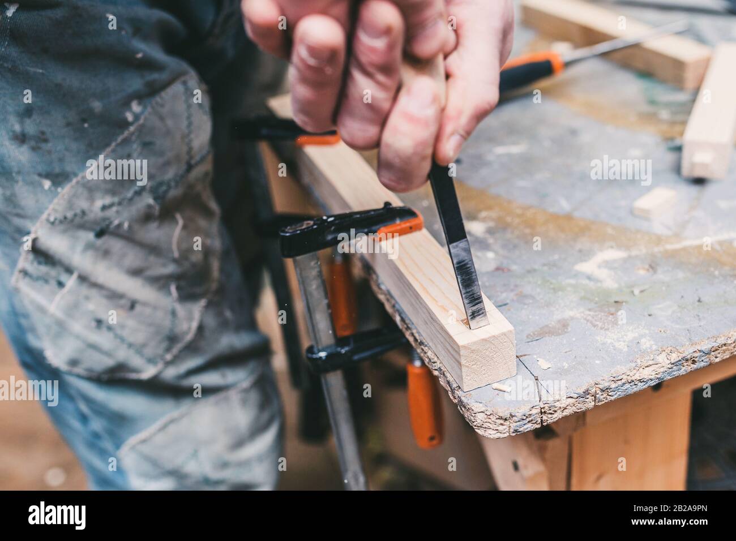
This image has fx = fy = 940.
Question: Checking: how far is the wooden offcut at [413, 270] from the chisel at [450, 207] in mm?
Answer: 86 mm

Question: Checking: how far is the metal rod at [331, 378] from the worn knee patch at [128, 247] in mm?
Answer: 201 mm

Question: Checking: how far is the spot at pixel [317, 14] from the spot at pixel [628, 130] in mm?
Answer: 445 mm

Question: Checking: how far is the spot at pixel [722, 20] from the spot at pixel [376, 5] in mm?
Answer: 671 mm

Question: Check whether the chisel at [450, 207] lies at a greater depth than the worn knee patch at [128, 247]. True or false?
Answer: False

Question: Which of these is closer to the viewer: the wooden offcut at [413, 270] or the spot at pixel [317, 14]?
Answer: The spot at pixel [317, 14]

